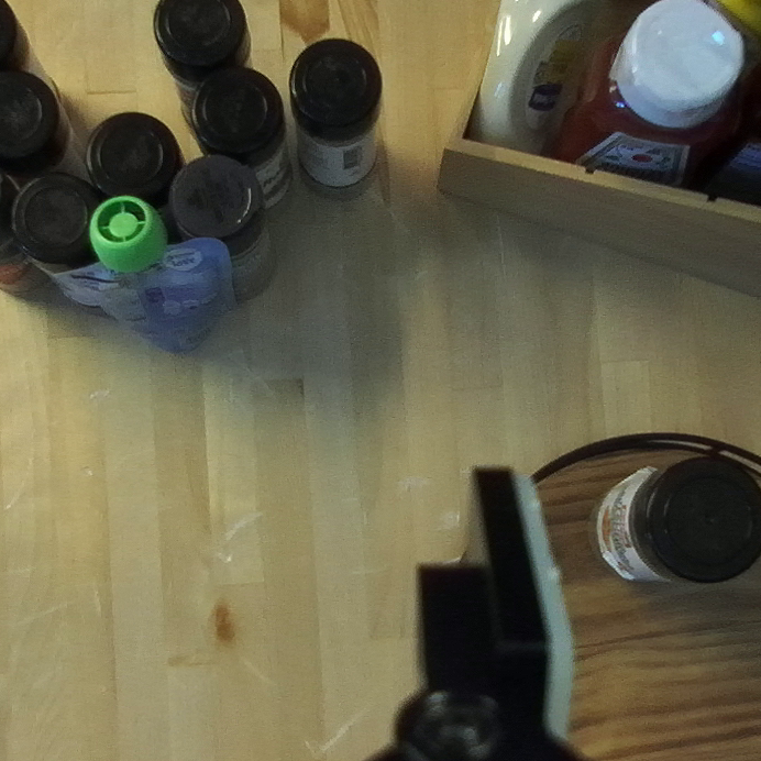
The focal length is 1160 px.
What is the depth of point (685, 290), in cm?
66.1
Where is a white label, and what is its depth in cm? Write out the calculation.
Location: (648, 160)
Endpoints: (590, 149), (686, 166)
Span in pixels = sqrt((686 - 590)**2 + (166 - 149)**2) = 97 px
Real span ~ 4.9 cm
Distance = focal length * real span / span in pixels = 1160 * 4.9 / 97 = 58.6 cm
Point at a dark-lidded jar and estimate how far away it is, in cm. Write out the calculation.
Location: (333, 68)
Endpoints: (295, 117), (377, 117)
Span in pixels = 377 - 295 = 82 px
Real span ~ 3.9 cm
Distance = focal length * real span / span in pixels = 1160 * 3.9 / 82 = 55.2 cm
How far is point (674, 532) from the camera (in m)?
0.488
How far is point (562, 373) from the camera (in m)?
0.655
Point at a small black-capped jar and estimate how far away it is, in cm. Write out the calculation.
Location: (201, 23)
Endpoints: (162, 56), (245, 19)
Span in pixels = sqrt((245 - 162)**2 + (56 - 19)**2) = 91 px
Real span ~ 4.4 cm
Distance = focal length * real span / span in pixels = 1160 * 4.4 / 91 = 56.1 cm
